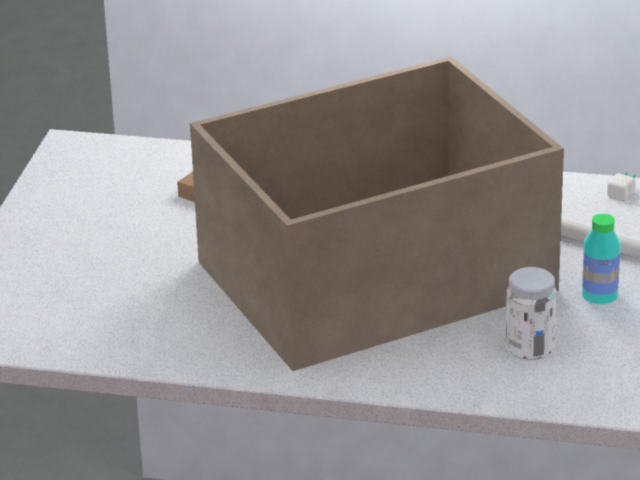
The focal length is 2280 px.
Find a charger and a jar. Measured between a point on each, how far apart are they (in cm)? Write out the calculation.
Charger: pixel (621, 186), depth ≈ 326.3 cm
Jar: pixel (531, 313), depth ≈ 289.8 cm
Difference in the image plane ≈ 23.5 cm
Depth difference = 326.3 − 289.8 = 36.5 cm
Total distance = √(difference in the image plane² + depth difference²) = √(23.5² + 36.5²) = 43.4 cm
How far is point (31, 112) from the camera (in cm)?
551.4
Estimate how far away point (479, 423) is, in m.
2.85
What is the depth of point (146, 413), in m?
4.20
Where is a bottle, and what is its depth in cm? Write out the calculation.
Location: (601, 261)
Edges: (599, 303), (603, 213)
Size in pixels = √((603 − 599)² + (303 − 213)²) = 90 px
Actual size ≈ 12.5 cm
Depth = focal length × actual size ÷ size in pixels = 2280 × 12.5 ÷ 90 = 316.7 cm
